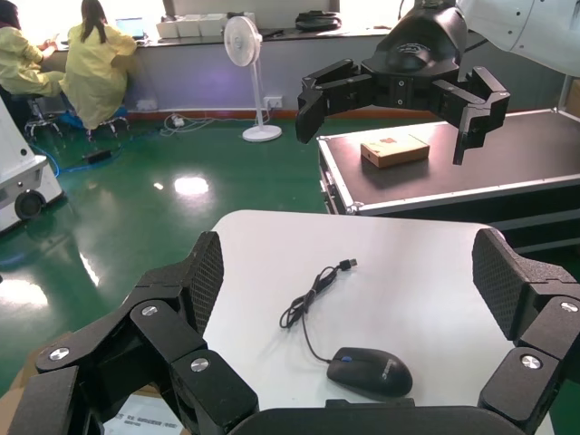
Does the point at (105, 168) appear closer to the camera than the point at (350, 208) in this picture? Reply YES or NO. NO
Could you estimate how far the point at (24, 66) is from the camera? I need it in metres. Just the number. 3.31
Where along the depth axis is the point at (8, 327), counting from the camera? I need it in metres. Just the number. 1.80
Guess how far the point at (84, 221) is from the lens. I need it in metres. Just the number. 2.49
How far away from the viewer does the point at (4, 159) sit? I need it in metres. Just the number. 2.44
How much is the distance from the point at (24, 66) to the point at (84, 221)? I need it in metres. Just the number. 1.71
Does the point at (320, 52) lie beyond 1 m of the camera? Reply YES or NO. YES
